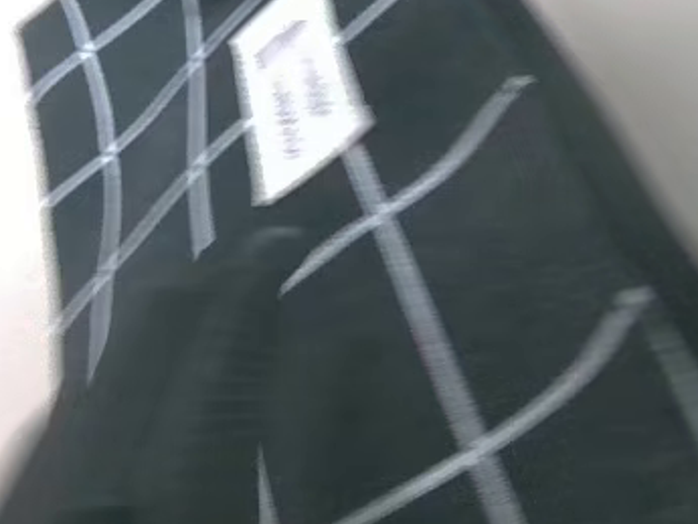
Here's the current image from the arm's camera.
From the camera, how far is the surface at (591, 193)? approximately 10.3 centimeters
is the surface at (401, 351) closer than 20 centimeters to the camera yes
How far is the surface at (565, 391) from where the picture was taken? approximately 9.5 centimeters
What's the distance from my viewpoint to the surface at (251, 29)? approximately 17.0 centimeters
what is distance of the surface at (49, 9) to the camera approximately 22.8 centimeters
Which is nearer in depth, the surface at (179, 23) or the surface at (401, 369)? the surface at (401, 369)
